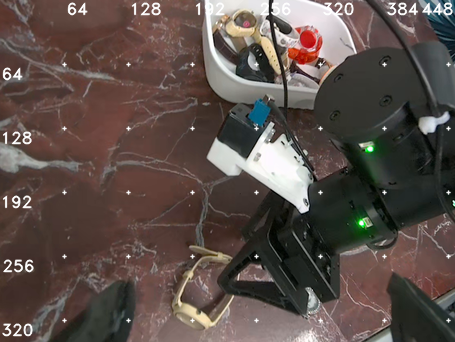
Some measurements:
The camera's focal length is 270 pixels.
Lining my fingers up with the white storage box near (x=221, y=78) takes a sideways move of five centimetres to the left.
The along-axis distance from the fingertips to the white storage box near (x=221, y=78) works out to twenty-six centimetres.
